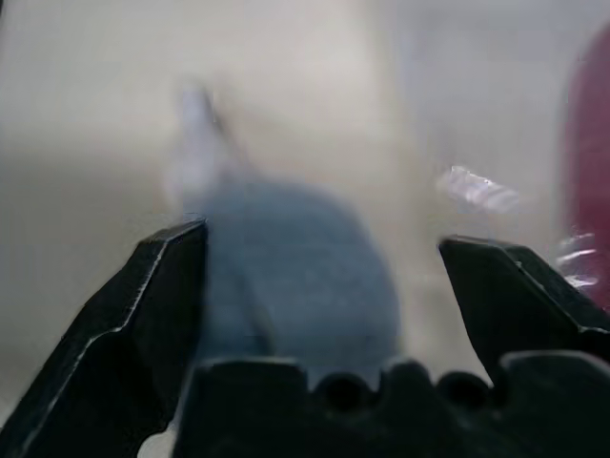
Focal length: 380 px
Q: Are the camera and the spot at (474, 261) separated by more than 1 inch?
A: Yes.
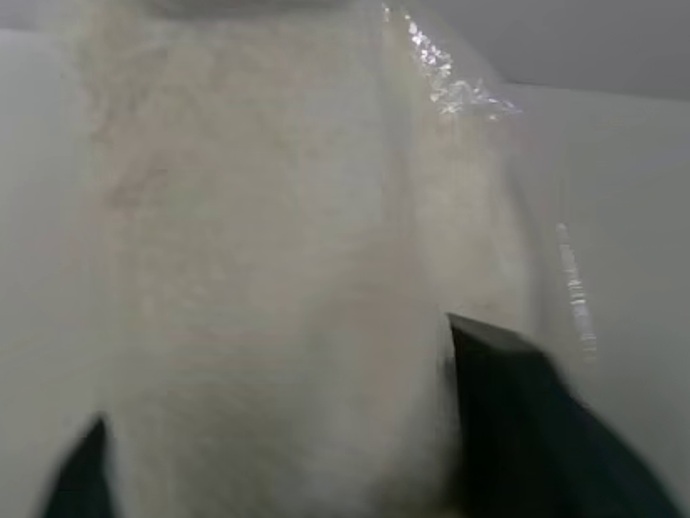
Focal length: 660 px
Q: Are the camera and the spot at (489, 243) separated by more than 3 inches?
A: Yes.
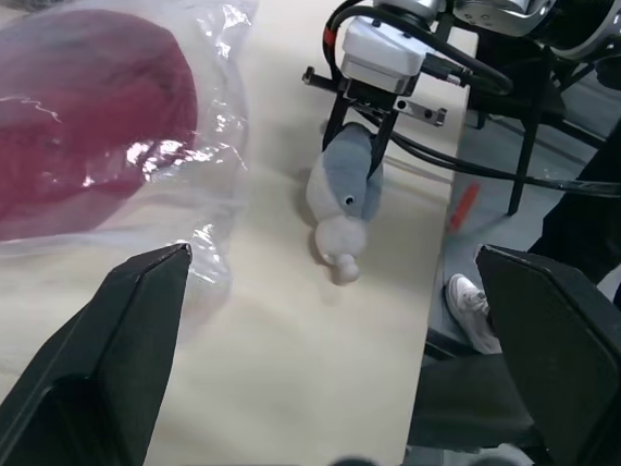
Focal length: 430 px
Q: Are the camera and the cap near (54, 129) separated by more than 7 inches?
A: Yes.
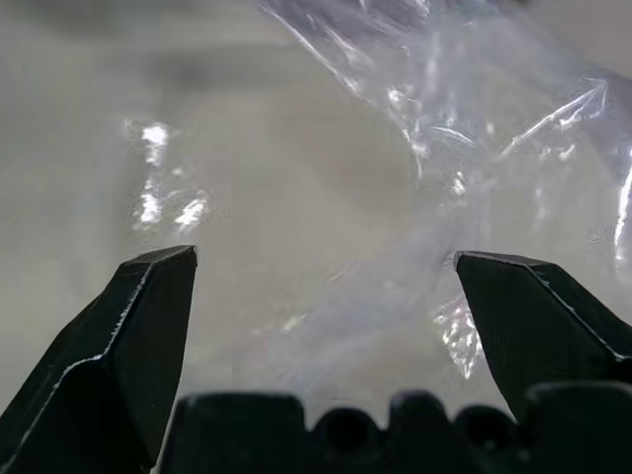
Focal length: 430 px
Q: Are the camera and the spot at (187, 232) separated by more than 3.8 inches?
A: Yes.
